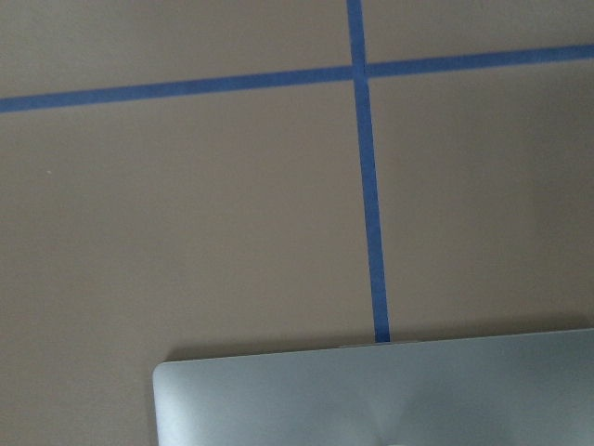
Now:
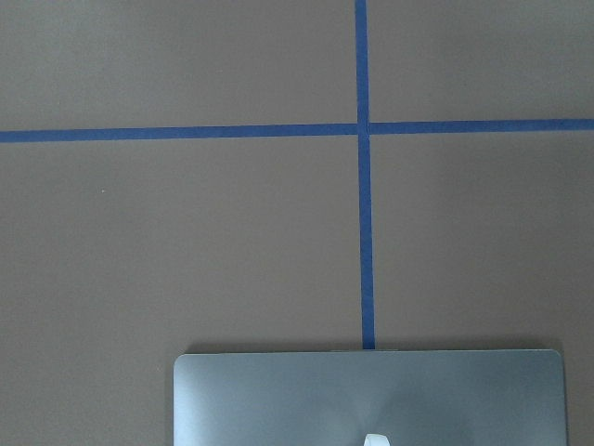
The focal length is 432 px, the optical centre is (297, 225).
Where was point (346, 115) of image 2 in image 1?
[338, 56]
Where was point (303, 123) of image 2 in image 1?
[284, 72]
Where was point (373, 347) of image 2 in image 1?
[388, 338]
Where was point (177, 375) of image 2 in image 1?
[158, 388]
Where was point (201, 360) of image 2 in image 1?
[184, 369]
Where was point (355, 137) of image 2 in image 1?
[351, 82]
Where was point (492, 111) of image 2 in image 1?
[517, 40]
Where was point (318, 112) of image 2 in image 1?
[303, 57]
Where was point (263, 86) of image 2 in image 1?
[232, 30]
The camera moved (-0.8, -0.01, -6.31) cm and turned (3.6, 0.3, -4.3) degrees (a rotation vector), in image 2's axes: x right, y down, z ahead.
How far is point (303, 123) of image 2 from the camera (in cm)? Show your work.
Same point in image 1: (284, 72)
Lens distortion: small
Corrected for the turn = (284, 72) rotated by (-3.6, -0.3, 4.3) degrees = (292, 101)
Parallax in y = 101 - 123 = -22 px
Pixels from centre = 101 - 225 = -124 px
Depth = (focal length * move down - pixels from centre * move ahead) / parallax = (432 * (-0.01) - (-124) * (-6.31)) / (-22) = (-4.32 - 782.44) / (-22) = -786.76 / (-22) = 35.8 cm
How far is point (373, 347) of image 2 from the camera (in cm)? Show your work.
Same point in image 1: (388, 338)
Lens distortion: small
Corrected for the turn = (388, 338) rotated by (-3.6, -0.3, 4.3) degrees = (377, 374)
Parallax in y = 374 - 347 = 27 px
Pixels from centre = 374 - 225 = 149 px
Depth = (focal length * move down - pixels from centre * move ahead) / parallax = (432 * (-0.01) - 149 * (-6.31)) / 27 = (-4.32 - (-940.19)) / 27 = 935.87 / 27 = 34.7 cm
